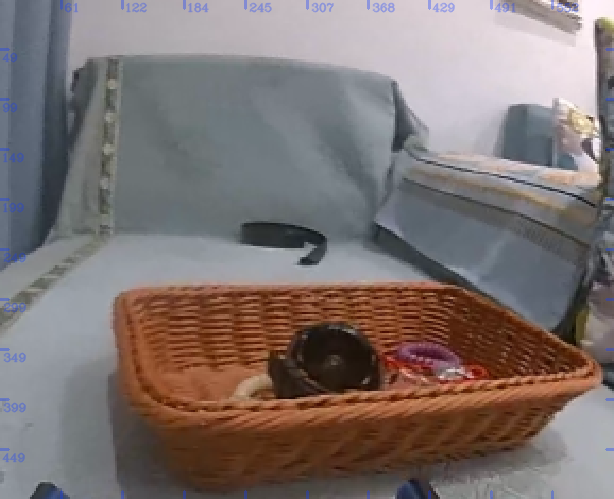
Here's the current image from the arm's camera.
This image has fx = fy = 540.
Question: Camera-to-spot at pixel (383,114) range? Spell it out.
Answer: one hundred thirty-two centimetres

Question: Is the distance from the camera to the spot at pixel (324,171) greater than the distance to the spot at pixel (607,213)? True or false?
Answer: true

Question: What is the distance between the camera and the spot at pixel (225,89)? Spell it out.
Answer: one hundred twenty-two centimetres

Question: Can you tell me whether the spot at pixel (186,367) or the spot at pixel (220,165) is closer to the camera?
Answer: the spot at pixel (186,367)

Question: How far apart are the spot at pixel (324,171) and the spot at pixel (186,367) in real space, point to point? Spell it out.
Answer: ninety-four centimetres

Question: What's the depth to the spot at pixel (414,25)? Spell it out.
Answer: one hundred forty-three centimetres

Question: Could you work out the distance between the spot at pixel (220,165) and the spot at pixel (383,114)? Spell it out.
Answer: forty-three centimetres

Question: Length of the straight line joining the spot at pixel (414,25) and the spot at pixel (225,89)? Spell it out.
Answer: sixty centimetres

